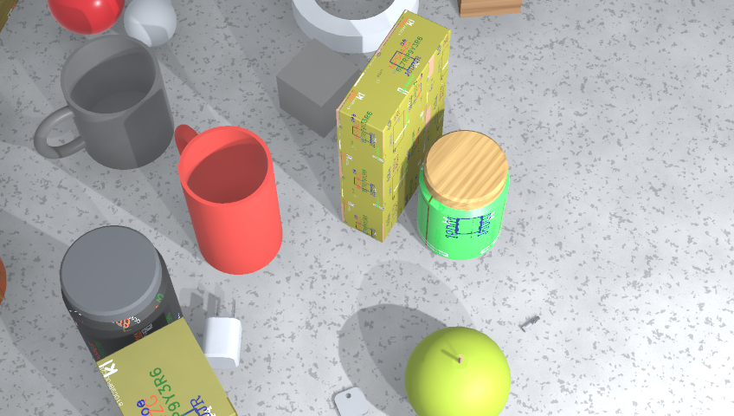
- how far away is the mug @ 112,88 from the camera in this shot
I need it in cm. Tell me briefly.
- Maybe 104.6cm.
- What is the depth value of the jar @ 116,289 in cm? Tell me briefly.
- 84.1cm, roughly.
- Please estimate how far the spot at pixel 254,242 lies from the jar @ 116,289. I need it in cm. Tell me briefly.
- Best guess: 13.1cm.
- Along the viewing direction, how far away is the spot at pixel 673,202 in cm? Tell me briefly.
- 100.6cm, roughly.
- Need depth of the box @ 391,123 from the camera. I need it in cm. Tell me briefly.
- Maybe 85.5cm.
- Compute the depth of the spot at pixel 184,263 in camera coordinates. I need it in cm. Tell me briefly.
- Maybe 98.4cm.
